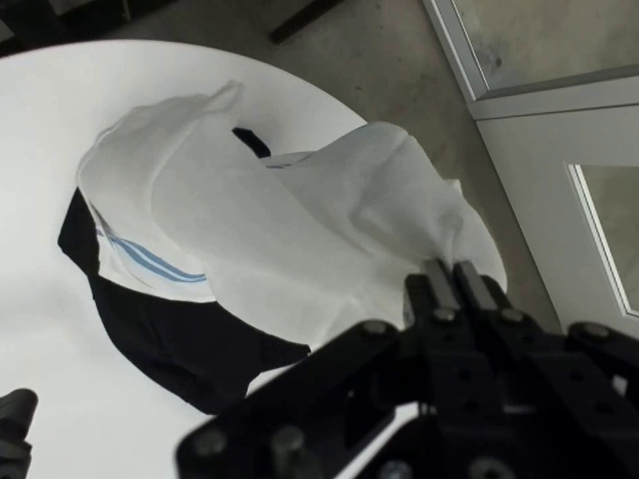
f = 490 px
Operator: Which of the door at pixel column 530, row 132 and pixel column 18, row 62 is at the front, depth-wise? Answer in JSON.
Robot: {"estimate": "pixel column 18, row 62"}
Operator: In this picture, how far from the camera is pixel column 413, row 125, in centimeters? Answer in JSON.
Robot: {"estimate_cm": 143.5}
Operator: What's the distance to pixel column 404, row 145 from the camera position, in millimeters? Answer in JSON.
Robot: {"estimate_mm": 187}
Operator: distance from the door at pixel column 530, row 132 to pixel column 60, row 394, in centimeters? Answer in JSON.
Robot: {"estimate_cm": 128.4}
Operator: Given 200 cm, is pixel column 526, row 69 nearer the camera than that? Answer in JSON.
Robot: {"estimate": true}
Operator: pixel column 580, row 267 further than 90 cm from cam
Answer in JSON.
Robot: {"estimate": true}
